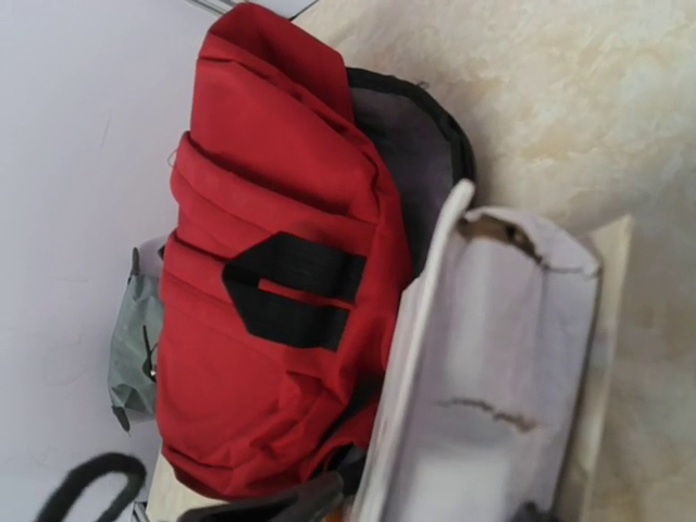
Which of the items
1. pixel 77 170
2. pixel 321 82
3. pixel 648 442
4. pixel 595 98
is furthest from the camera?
pixel 77 170

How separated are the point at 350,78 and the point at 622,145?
197 millimetres

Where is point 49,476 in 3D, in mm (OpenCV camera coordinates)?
(-395, 290, 667)

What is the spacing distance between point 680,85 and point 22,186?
2.315 ft

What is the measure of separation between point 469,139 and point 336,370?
6.06 inches

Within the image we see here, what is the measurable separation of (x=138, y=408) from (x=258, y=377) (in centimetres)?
45.3

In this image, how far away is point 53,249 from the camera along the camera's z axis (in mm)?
670

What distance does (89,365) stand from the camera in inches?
27.29

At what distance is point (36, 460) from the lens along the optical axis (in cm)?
65.8

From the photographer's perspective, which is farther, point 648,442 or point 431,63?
point 431,63

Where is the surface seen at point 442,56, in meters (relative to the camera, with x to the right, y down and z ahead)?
(0.076, -0.156, 0.404)

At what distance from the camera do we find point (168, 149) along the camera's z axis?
0.746 meters

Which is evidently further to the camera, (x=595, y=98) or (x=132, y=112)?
(x=132, y=112)

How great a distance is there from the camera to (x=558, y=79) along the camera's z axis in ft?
0.980

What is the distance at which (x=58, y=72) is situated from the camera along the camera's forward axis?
66.5 cm

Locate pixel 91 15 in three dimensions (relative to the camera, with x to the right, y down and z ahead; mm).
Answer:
(-343, -336, 684)

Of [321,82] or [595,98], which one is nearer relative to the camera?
[595,98]

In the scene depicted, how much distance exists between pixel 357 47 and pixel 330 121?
0.821 ft

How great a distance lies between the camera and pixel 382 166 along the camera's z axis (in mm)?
305

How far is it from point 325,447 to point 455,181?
0.546 ft

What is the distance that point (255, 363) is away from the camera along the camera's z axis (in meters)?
0.324

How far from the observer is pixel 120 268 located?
0.715 m

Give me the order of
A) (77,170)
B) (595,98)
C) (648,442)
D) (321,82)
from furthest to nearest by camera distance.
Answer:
(77,170) → (321,82) → (595,98) → (648,442)
